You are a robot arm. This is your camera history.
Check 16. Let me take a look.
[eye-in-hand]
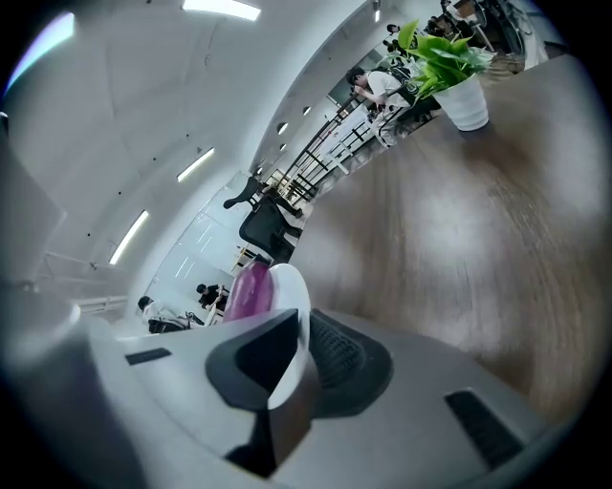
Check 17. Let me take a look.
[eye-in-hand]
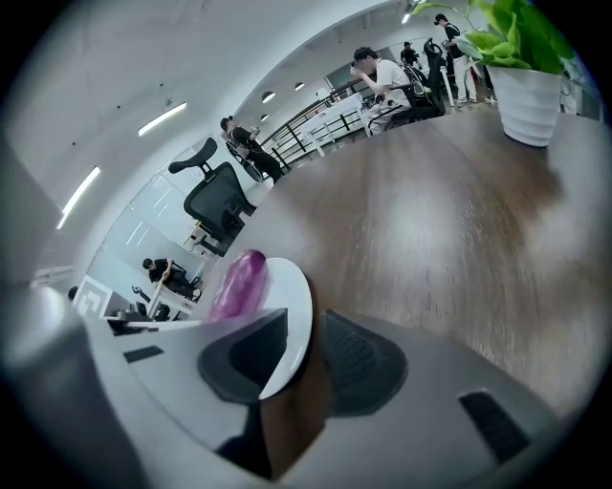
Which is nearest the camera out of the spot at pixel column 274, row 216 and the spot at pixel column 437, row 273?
The spot at pixel column 437, row 273.
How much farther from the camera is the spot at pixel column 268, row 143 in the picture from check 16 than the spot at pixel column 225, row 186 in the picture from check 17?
379 centimeters.
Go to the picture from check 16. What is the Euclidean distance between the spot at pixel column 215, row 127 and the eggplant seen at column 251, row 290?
527 centimeters.
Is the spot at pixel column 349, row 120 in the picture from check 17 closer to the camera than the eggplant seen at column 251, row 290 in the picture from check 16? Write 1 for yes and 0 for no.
0
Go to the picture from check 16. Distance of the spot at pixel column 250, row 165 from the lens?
459 centimeters.
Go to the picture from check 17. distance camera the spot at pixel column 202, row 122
305 centimeters.
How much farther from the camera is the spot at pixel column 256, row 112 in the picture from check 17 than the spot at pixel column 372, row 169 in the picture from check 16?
349 centimeters.
